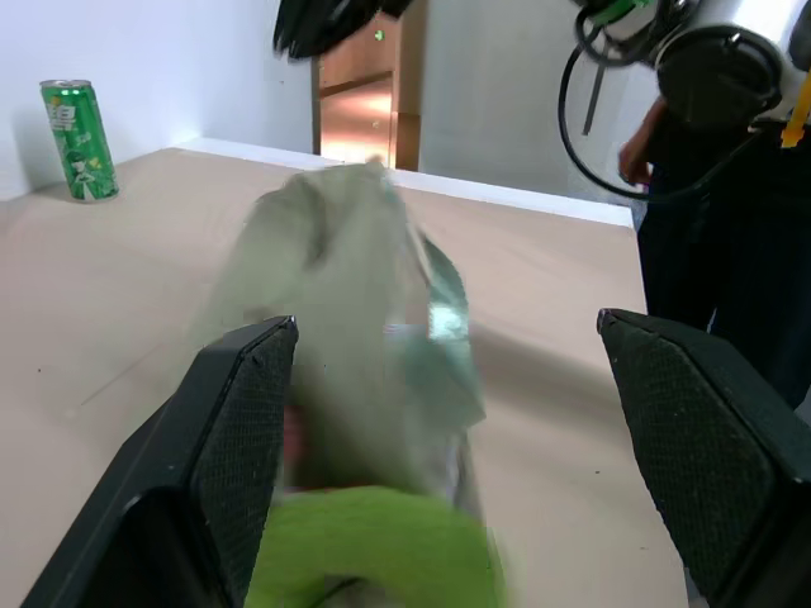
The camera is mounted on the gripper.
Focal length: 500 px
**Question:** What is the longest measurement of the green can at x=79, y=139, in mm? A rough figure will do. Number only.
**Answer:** 135

